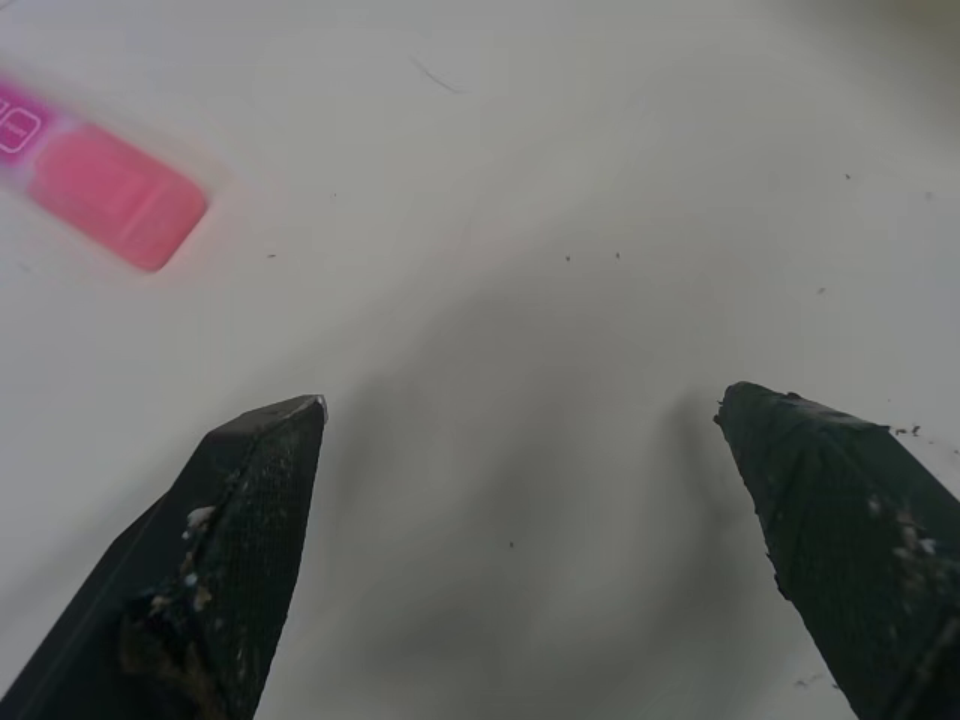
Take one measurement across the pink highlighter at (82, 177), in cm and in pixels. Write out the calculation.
True span ≈ 2.3 cm
Edges: (59, 217), (109, 133)
Apparent span = √((109 - 59)² + (217 - 133)²) = 98 px
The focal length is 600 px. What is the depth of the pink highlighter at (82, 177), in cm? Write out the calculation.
Distance = focal length · true span / apparent span = 600 · 2.3 / 98 = 14.1 cm
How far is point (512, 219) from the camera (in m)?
0.14
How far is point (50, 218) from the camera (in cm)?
15.6
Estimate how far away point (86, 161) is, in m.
0.14
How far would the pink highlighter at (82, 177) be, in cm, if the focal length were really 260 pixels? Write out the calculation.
Distance = focal length · true span / apparent span = 260 · 2.3 / 98 = 6.1 cm
